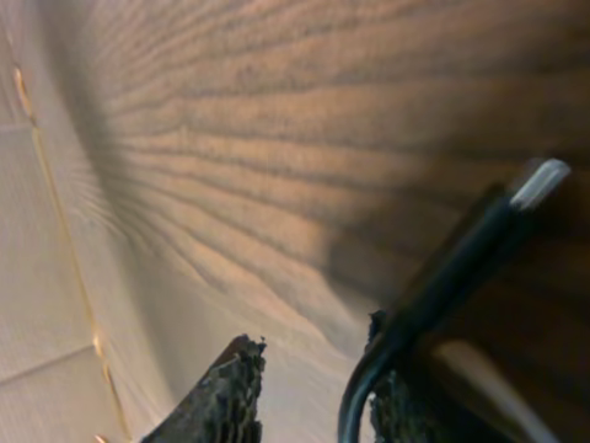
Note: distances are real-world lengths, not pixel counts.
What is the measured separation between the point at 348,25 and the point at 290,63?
2.0 centimetres

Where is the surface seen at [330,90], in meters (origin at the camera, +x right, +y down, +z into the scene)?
(0.008, -0.028, 0.086)

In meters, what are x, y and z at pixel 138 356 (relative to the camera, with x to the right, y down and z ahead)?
(-0.153, 0.132, 0.393)

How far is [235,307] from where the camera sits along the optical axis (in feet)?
0.529

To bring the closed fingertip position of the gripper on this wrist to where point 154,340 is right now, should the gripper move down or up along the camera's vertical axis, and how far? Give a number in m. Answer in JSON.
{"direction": "down", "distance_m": 0.056}

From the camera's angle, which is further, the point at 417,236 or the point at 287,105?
the point at 287,105

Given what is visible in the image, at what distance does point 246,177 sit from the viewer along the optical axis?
0.413ft

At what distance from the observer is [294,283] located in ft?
0.393

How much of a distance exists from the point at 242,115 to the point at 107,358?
66.5 centimetres

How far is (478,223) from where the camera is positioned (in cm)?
6.4

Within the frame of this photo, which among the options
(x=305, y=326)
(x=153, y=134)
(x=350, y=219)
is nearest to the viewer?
(x=350, y=219)

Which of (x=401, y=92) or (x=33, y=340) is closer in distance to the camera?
(x=401, y=92)

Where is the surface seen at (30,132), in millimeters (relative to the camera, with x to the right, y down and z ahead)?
(-413, -139, 624)

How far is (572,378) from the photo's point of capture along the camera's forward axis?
0.060 metres

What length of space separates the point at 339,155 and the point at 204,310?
131mm

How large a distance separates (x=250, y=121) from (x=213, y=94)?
2.3 cm

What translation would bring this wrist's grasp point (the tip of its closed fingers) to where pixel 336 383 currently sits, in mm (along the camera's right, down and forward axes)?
(10, 13, 21)

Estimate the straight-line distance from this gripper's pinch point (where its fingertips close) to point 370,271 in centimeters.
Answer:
2.8

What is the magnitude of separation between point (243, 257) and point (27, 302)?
0.654 metres

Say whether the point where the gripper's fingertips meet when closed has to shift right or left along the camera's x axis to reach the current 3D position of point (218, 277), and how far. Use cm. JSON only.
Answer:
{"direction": "left", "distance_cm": 3.4}

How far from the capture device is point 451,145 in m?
0.067

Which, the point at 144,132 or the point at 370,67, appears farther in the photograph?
the point at 144,132

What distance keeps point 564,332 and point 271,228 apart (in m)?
0.081

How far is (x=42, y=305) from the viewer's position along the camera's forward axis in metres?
0.654

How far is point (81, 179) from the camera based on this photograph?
1.280 feet

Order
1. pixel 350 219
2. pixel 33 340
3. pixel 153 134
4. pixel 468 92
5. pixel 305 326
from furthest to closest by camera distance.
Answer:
pixel 33 340 > pixel 153 134 > pixel 305 326 > pixel 350 219 > pixel 468 92

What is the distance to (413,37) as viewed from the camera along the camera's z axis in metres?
0.067
